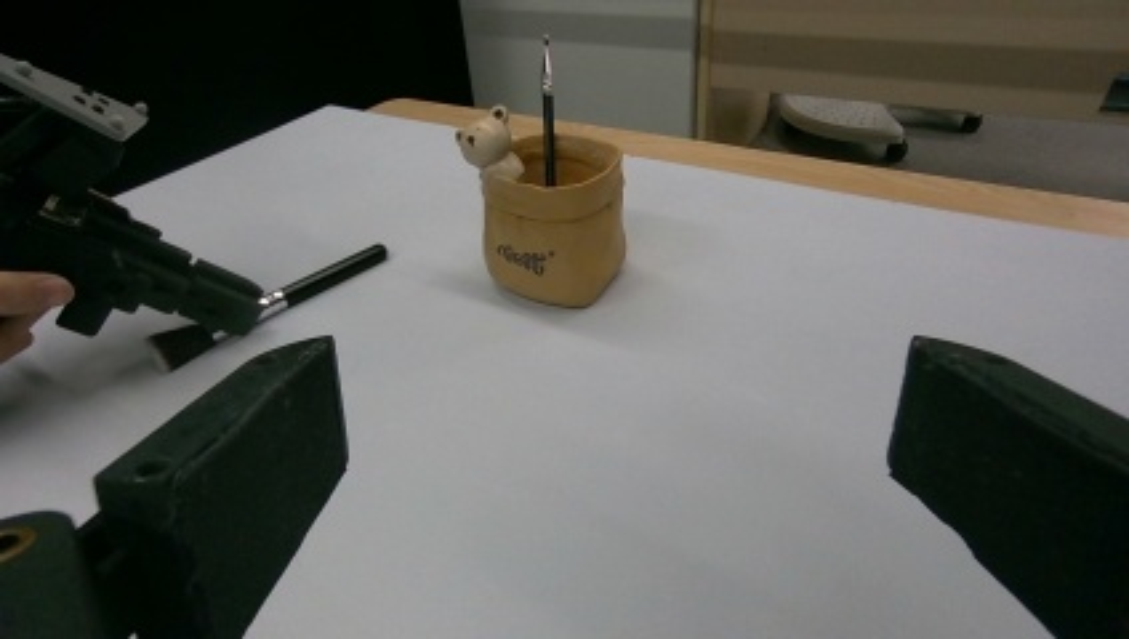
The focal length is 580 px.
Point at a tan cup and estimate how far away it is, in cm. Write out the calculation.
Position in the image: (555, 243)
Opposite edges: (487, 222), (622, 218)
Span in pixels = sqrt((622 - 487)**2 + (222 - 218)**2) = 135 px
Physical span ~ 7.5 cm
Distance from the camera = focal length * physical span / span in pixels = 580 * 7.5 / 135 = 32.2 cm
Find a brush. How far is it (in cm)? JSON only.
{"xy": [177, 344], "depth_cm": 32.1}
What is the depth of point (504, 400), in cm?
28.1
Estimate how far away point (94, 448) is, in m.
0.28
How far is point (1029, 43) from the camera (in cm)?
111.0
